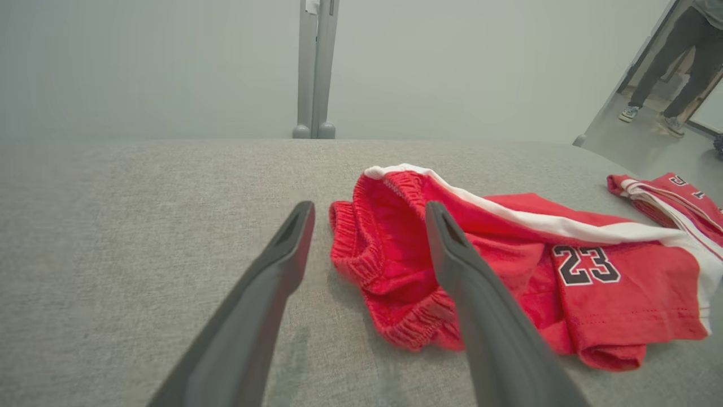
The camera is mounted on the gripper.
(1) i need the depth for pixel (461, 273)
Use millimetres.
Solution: 76mm
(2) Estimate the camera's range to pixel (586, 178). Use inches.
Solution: 14.9in
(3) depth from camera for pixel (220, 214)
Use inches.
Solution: 8.2in
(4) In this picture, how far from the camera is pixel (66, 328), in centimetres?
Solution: 12.9cm
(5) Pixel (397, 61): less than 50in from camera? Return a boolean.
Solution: true
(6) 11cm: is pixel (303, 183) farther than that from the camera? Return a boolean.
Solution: true
